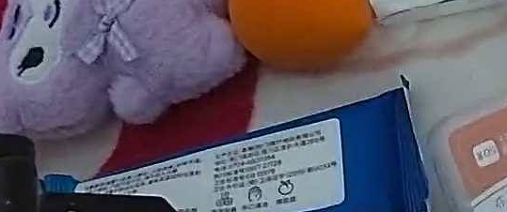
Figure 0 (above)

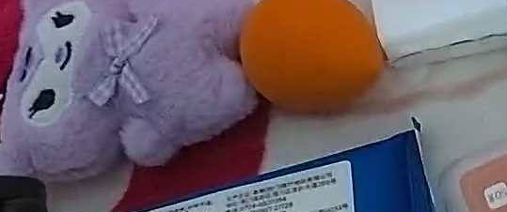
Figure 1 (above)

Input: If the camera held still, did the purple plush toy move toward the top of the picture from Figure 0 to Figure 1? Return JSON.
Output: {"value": "no"}
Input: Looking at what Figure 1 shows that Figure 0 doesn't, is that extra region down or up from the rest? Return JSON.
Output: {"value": "up"}
